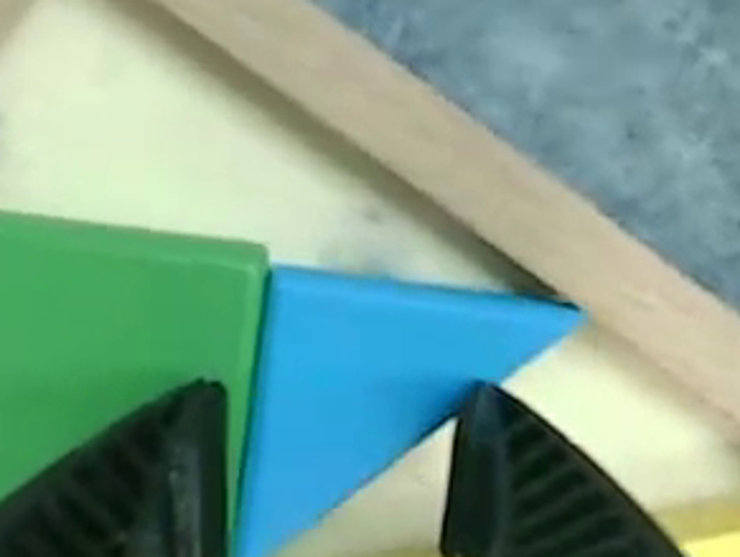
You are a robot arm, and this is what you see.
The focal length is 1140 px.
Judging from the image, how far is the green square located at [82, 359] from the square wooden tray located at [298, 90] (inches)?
1.5 in.

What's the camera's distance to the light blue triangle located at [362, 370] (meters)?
0.125 m.

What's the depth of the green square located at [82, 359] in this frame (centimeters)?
12.3 cm.

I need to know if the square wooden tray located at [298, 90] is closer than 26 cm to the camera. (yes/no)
Yes.

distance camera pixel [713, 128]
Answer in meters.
0.132 m.

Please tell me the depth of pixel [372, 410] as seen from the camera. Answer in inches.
4.9 in.

